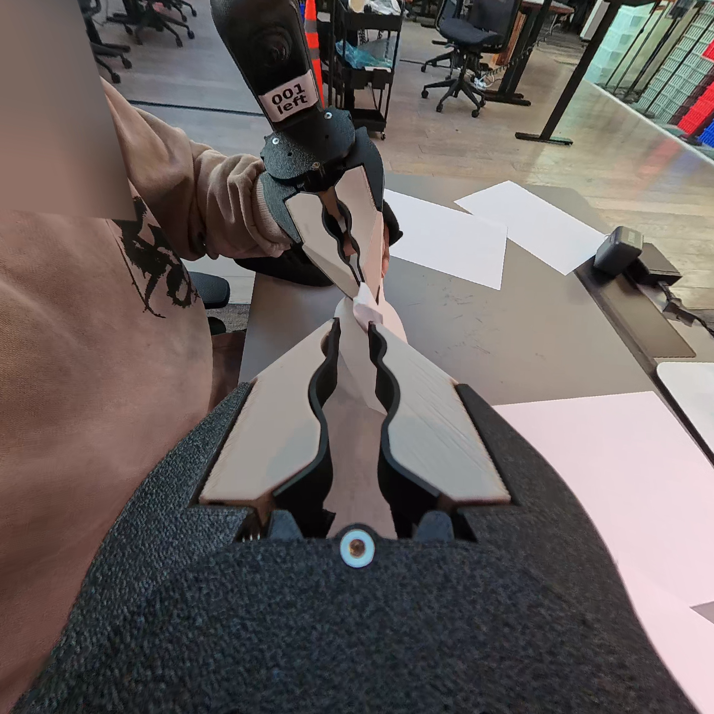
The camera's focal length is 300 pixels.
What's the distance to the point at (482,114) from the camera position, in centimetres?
around 310.0 centimetres
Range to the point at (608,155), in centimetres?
around 283.7 centimetres
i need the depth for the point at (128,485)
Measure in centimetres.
around 24.1 centimetres
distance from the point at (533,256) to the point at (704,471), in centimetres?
around 40.5 centimetres
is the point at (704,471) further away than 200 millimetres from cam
yes
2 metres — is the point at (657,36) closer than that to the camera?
no
